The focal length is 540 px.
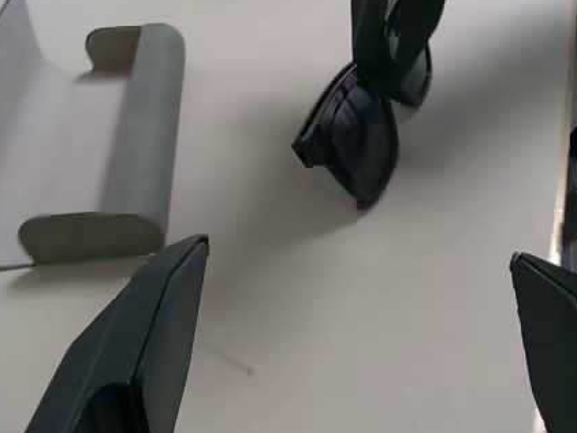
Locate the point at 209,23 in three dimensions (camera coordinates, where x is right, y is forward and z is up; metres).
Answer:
(-0.054, 0.379, 0.133)

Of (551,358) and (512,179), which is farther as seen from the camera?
(512,179)

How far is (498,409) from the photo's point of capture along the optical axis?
7.35 inches

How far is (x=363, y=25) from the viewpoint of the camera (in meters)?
0.272

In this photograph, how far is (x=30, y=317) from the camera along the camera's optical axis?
0.736 ft

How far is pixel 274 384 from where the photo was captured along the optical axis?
0.198m

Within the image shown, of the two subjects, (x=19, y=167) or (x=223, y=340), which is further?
(x=19, y=167)

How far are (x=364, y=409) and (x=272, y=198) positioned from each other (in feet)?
0.368

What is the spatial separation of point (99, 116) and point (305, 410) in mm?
206

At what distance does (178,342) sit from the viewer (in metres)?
0.103

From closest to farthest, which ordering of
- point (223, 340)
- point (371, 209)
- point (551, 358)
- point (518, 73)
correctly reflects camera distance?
point (551, 358) < point (223, 340) < point (371, 209) < point (518, 73)

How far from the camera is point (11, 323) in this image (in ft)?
0.731

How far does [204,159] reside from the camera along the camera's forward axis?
285mm

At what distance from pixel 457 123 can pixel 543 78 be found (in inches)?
2.84

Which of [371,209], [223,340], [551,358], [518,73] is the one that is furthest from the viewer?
[518,73]

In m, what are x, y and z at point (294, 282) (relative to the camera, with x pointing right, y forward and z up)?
(0.003, 0.229, -0.028)

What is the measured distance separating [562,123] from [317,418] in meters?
0.212

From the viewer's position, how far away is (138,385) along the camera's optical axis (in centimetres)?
7.9

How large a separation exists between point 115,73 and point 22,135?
7.1 centimetres

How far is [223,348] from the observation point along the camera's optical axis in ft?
0.687

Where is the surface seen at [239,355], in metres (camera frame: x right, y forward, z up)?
(-0.019, 0.207, -0.054)

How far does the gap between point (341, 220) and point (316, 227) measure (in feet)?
0.040
